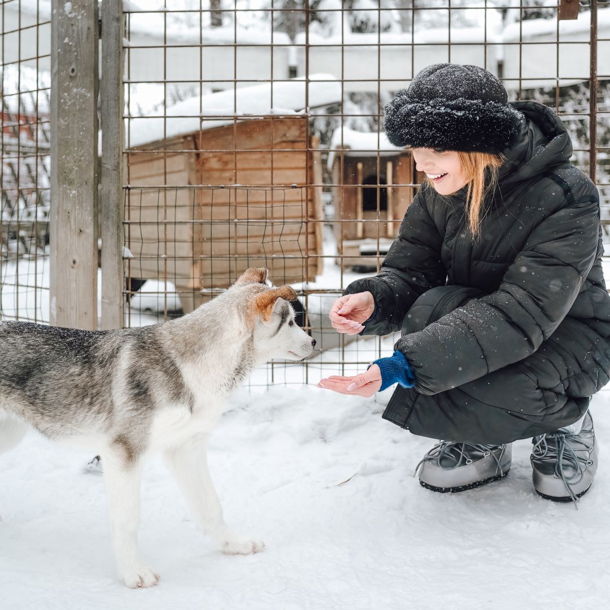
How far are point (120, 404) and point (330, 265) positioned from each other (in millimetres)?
10445

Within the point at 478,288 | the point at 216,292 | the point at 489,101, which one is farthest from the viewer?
the point at 216,292

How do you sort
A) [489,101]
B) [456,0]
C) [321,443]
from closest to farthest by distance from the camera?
[489,101]
[321,443]
[456,0]

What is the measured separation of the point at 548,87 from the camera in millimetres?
13594

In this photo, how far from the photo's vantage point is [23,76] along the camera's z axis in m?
10.8

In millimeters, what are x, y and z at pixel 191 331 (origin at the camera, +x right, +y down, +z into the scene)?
(-498, 117, 2641)

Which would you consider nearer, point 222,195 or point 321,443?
point 321,443

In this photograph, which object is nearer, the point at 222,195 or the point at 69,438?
the point at 69,438

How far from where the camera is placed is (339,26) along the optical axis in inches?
664

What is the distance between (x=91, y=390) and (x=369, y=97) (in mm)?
16798

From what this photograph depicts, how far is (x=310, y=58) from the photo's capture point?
342 inches

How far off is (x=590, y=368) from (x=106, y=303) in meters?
3.09

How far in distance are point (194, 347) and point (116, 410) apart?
412 millimetres

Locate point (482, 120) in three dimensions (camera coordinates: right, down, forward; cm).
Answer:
(70, -73, 237)

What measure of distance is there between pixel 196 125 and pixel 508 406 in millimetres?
5521

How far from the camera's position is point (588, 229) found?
8.04 ft

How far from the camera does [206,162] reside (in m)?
6.87

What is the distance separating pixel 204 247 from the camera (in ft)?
22.9

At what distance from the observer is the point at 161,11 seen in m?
4.23

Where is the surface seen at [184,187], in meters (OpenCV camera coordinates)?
(-0.86, -0.84, 4.29)

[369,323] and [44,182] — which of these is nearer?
[369,323]

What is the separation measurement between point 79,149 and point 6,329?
1.73 metres

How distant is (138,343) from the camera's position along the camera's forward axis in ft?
8.78
